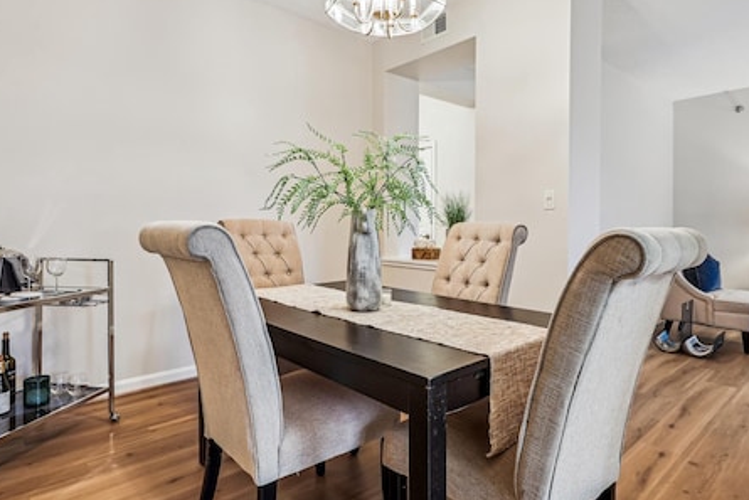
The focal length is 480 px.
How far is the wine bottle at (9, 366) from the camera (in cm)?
216.6
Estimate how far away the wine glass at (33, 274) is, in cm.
231.1
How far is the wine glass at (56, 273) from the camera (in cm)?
235.1
